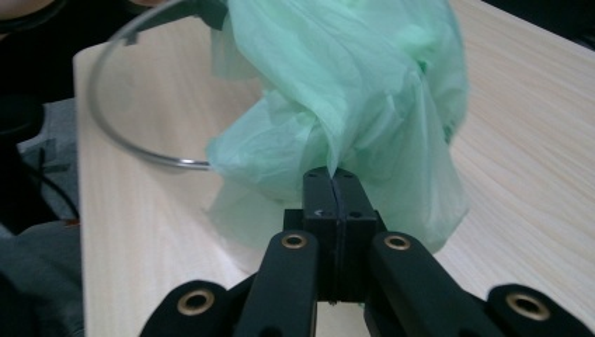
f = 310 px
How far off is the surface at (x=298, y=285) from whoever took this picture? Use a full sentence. The depth of the surface at (x=298, y=285) is 5.9 cm.
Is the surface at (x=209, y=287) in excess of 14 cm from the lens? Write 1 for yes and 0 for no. 0
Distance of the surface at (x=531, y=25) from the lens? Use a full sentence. Relative to the camera, the surface at (x=531, y=25) sits at a depth of 41.0 cm.
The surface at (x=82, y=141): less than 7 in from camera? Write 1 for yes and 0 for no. 0
